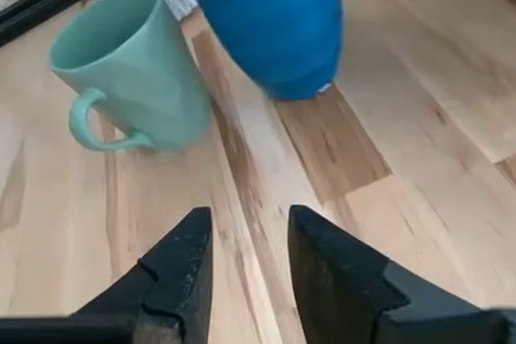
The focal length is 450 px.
[request] To get the green mug at (122, 59) out of the picture by the shortest sideways route, do I slide it left or right? Return JSON.
[reply] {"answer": "left"}
[request] With 12 o'clock as straight ahead, which is closer to the direction of the green mug at (122, 59) for a viewer in front of the camera looking back at it: 9 o'clock or 3 o'clock? Return JSON.
[reply] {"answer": "3 o'clock"}
